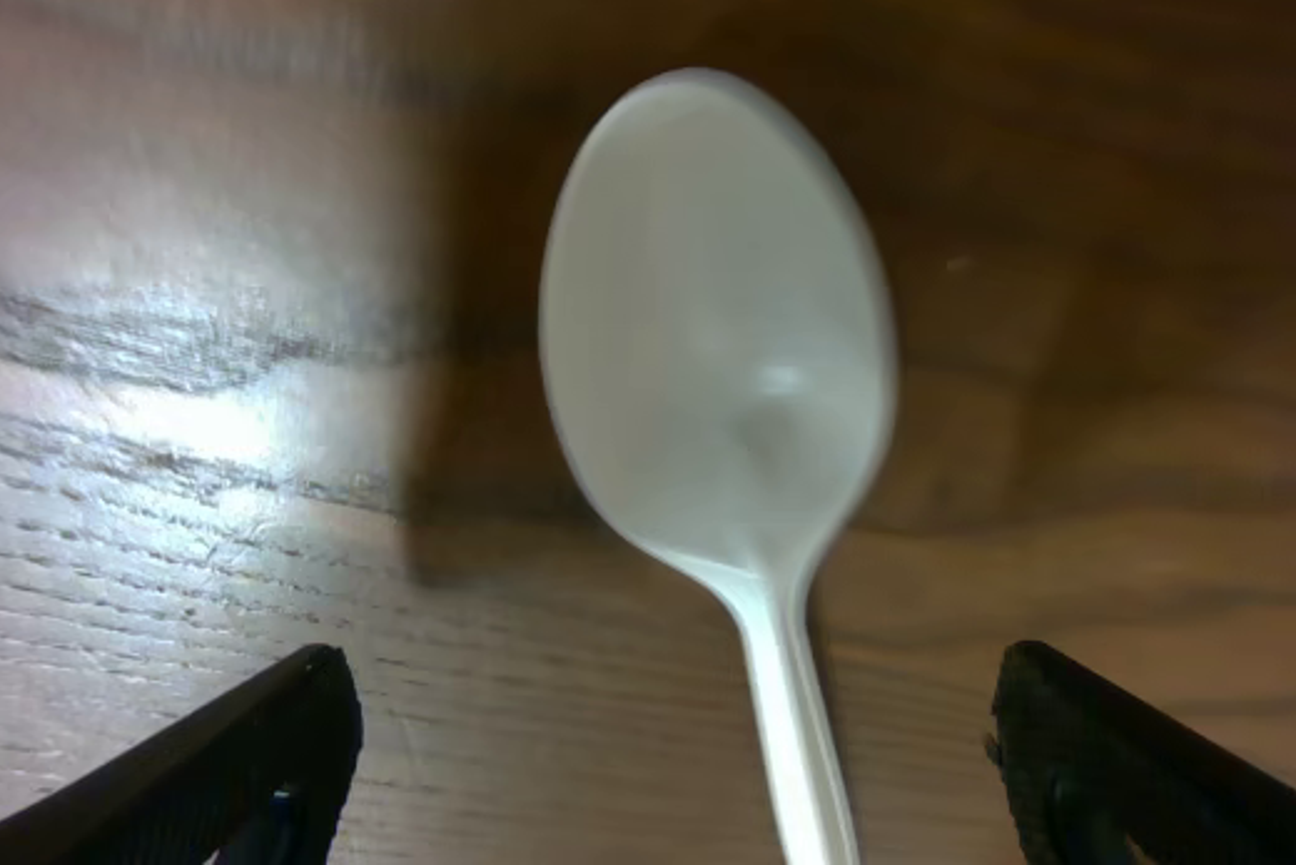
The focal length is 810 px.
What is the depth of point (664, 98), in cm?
8.2
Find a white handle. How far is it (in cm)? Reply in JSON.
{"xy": [793, 716], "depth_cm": 12.3}
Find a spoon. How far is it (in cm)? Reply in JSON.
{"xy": [714, 315], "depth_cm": 9.2}
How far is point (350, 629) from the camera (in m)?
0.112
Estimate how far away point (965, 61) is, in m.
0.087
